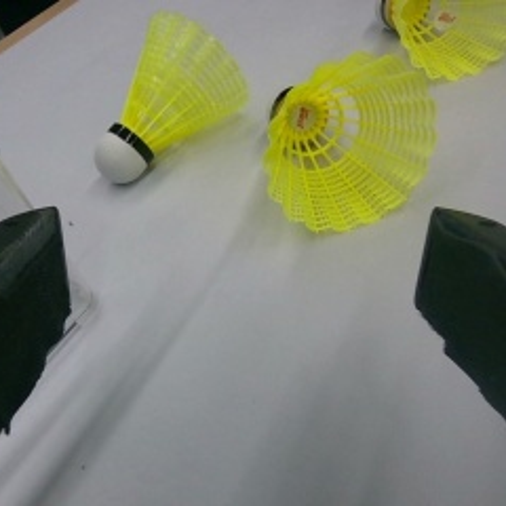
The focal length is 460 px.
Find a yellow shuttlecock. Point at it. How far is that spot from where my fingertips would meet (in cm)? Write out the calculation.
Where the fingertips would meet: pixel (233, 233), depth ≈ 10.8 cm
Yellow shuttlecock: pixel (353, 119), depth ≈ 19.4 cm
Forward = object depth - fingertip depth = 19.4 - 10.8 = 8.6 cm
Right of the fingertips ≈ 5.5 cm
Down from the fingertips ≈ -5.2 cm
Distance = √(forward² + right² + down²) = √(8.6² + 5.5² + (-5.2)²) = 11.5 cm
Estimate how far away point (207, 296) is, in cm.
18.0
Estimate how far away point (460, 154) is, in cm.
19.9
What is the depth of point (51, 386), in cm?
16.9
